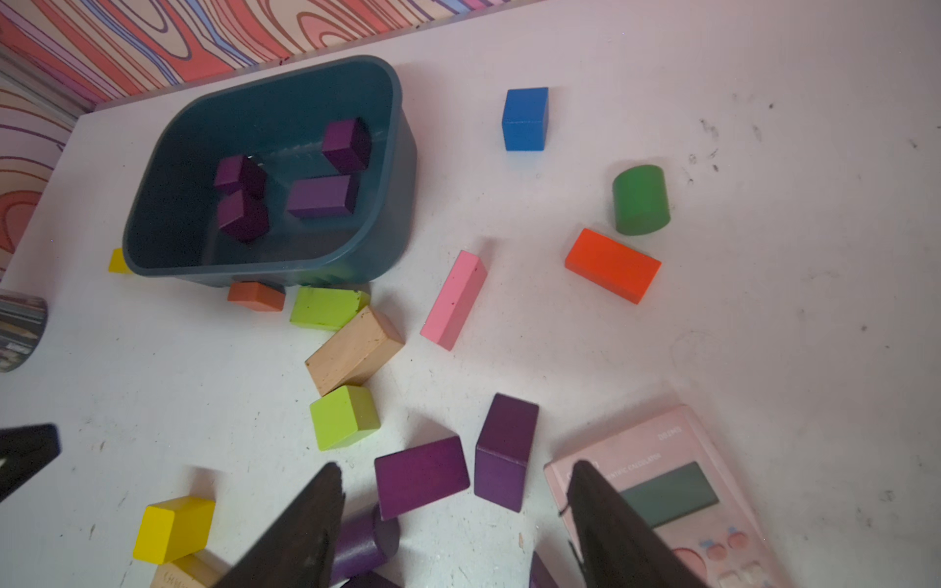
Question: Turned upside down, would this picture show the pink calculator on the gripper's right?
A) yes
B) no
Answer: B) no

Question: If this photo were mirrored horizontally, on which side of the gripper would the pink calculator appear, left or right?
A) left
B) right
Answer: A) left

Question: If you slide a sheet of paper up over the printed photo from its bottom edge, which of the pink bar located at [452, 307] or the pink calculator gets hidden first?
A) the pink bar
B) the pink calculator
Answer: B) the pink calculator

